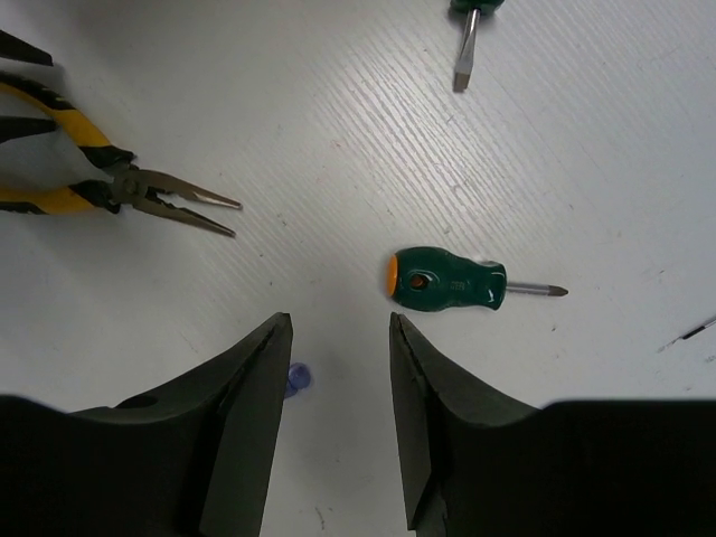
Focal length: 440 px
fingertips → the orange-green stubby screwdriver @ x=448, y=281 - 8.6 cm
